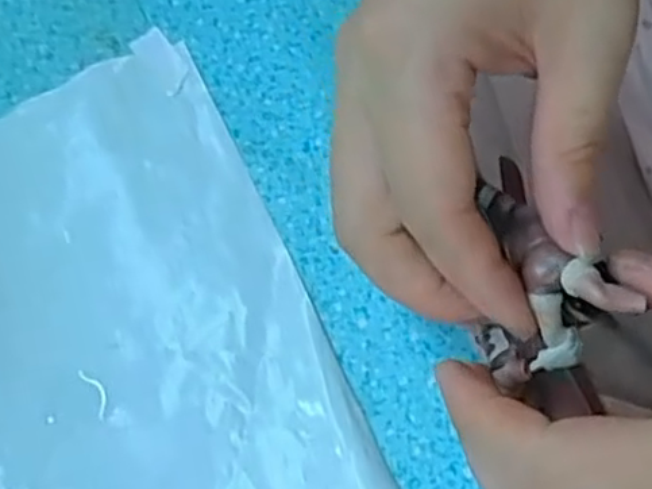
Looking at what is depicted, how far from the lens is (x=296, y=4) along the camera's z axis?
292 millimetres

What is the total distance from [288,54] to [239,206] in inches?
2.19

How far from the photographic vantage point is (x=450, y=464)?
24.3 cm

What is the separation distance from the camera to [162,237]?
27.1cm

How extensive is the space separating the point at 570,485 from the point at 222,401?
0.373 ft

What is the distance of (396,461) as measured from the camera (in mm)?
245

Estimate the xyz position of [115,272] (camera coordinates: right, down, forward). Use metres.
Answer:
(-0.062, 0.008, 0.270)

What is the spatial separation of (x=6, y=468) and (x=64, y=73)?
12.5 centimetres

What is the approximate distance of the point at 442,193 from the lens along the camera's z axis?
190 mm

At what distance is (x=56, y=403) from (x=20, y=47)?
4.71 inches

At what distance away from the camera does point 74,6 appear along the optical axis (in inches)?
11.80

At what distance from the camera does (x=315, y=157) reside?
27.5 centimetres

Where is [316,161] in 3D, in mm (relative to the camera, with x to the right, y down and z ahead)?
(-1, -27, 275)

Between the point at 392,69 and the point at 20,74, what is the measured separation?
15.9 centimetres

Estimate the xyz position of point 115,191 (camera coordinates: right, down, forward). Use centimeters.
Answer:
(-6.3, -1.7, 27.6)

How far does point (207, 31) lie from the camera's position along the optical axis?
29.3cm

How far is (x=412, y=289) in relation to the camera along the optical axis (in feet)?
0.704
